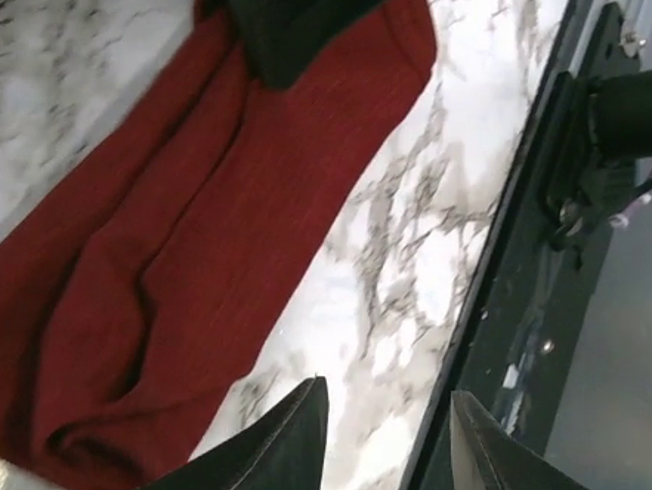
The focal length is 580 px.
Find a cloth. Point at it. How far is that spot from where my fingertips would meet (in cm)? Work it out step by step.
Where the fingertips would meet: at (385, 403), depth ≈ 14.9 cm
Cloth: at (92, 345), depth ≈ 17.6 cm
Ahead = object depth − fingertip depth = 17.6 − 14.9 = 2.7 cm
Right of the fingertips ≈ -9.1 cm
Down from the fingertips ≈ -1.4 cm
Straight-line distance = √(ahead² + right² + down²) = √(2.7² + (-9.1)² + (-1.4)²) = 9.6 cm
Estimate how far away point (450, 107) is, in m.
0.332
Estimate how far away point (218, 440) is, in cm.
23.8
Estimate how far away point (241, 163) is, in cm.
22.2
